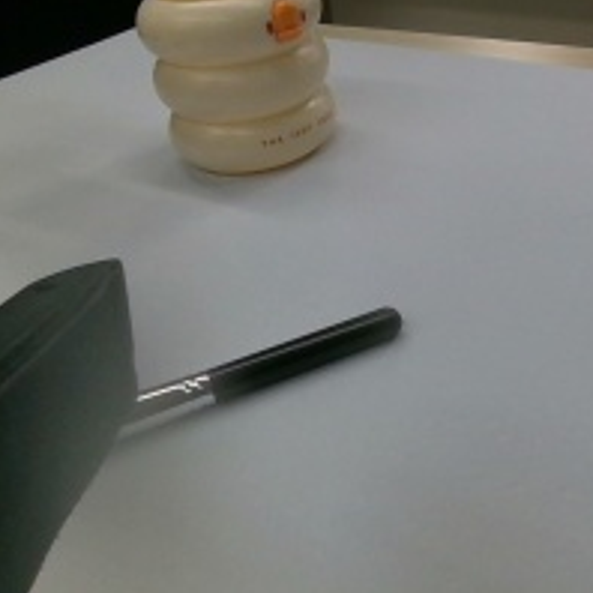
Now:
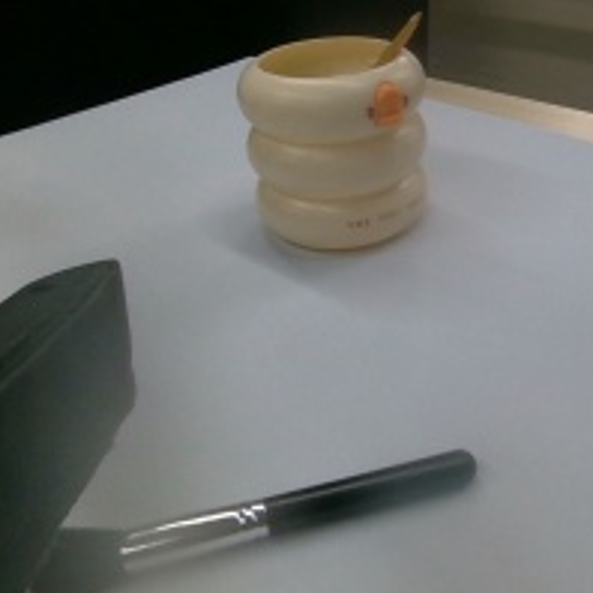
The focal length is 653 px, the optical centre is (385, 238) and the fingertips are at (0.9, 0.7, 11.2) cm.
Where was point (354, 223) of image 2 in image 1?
[268, 141]
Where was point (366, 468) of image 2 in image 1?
[298, 334]
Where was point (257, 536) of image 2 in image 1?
[205, 403]
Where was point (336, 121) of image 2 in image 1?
[238, 40]
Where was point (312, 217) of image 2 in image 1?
[227, 140]
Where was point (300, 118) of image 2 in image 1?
[203, 40]
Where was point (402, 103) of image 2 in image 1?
[300, 18]
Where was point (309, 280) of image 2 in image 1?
[229, 200]
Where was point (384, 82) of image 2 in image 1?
out of view
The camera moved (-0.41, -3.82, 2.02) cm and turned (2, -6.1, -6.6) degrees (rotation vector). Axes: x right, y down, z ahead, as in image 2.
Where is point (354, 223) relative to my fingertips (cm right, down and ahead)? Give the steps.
Match in image 1: (268, 141)
Lens distortion: small
With the camera's turn undone = (268, 141) rotated by (-2, 6.1, 6.6) degrees = (349, 157)
Shift in y = 157 - 223 = -66 px
Pixels from centre = 157 - 238 = -81 px
Depth = (focal length × move down - pixels from centre × move ahead) / shift = (653 × (-3.82) - (-81) × 2.02) / (-66) = (-2494.46 - (-163.62)) / (-66) = -2330.84 / (-66) = 35.3 cm
Right of the camera = (x - centre x) × depth / focal length = (354 - 385) × 35.3 / 653 = -1.7 cm
Down from the camera = (y - centre y) × depth / focal length = (223 - 238) × 35.3 / 653 = -0.8 cm
From the fingertips = (right, down, depth) - fingertips = (-1.7, -0.8, 35.3) - (0.9, 0.7, 11.2) = (-2.6, -1.5, 24.1) cm
If I closed now, would that point be between the fingertips? no
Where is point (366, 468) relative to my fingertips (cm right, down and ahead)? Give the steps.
Match in image 1: (298, 334)
Lens distortion: small
With the camera's turn undone = (298, 334) rotated by (-2, 6.1, 6.6) degrees = (356, 350)
Shift in y = 350 - 468 = -118 px
Pixels from centre = 350 - 238 = 112 px
Depth = (focal length × move down - pixels from centre × move ahead) / shift = (653 × (-3.82) - 112 × 2.02) / (-118) = (-2494.46 - 226.24) / (-118) = -2720.7 / (-118) = 23.1 cm
Right of the camera = (x - centre x) × depth / focal length = (366 - 385) × 23.1 / 653 = -0.7 cm
Down from the camera = (y - centre y) × depth / focal length = (468 - 238) × 23.1 / 653 = 8.1 cm
From the fingertips = (right, down, depth) - fingertips = (-0.7, 8.1, 23.1) - (0.9, 0.7, 11.2) = (-1.6, 7.4, 11.9) cm
If I closed now, would that point be between the fingertips? no
